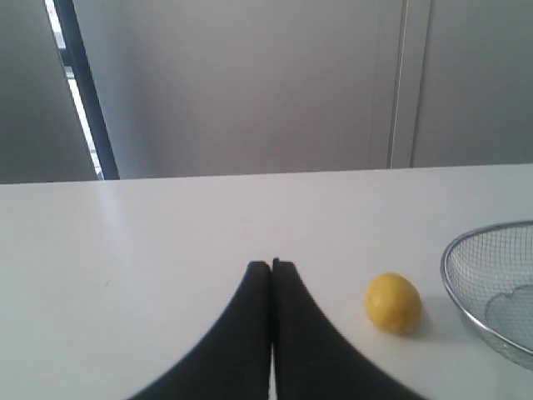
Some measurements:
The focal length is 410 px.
(1) Determine whether the lemon at (392, 302) is wider than 4 inches. (Y/N)
Solution: N
(2) Estimate the camera's range to the lemon at (392, 302).
Solution: 15.8 inches
